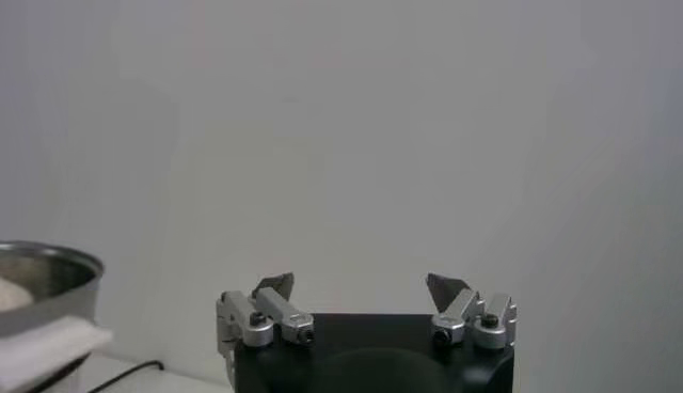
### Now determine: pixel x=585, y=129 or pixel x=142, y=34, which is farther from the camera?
pixel x=142, y=34

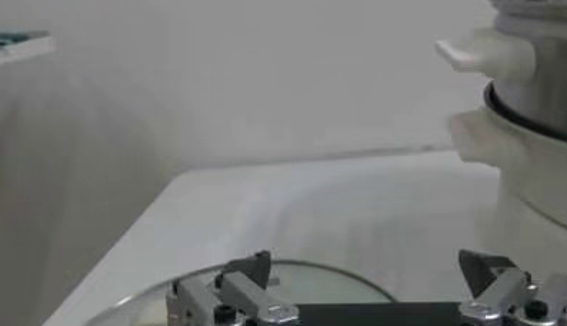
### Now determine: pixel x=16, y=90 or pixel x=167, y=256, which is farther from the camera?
pixel x=16, y=90

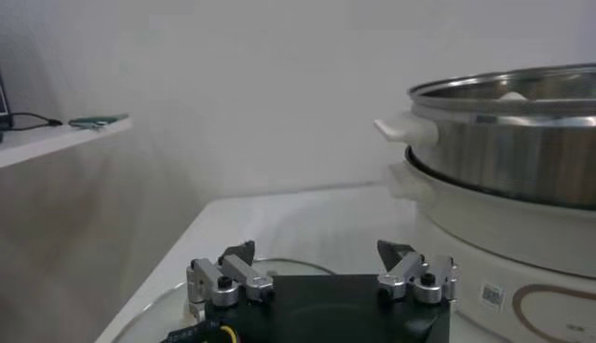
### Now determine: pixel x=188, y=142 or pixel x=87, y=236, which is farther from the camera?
pixel x=87, y=236

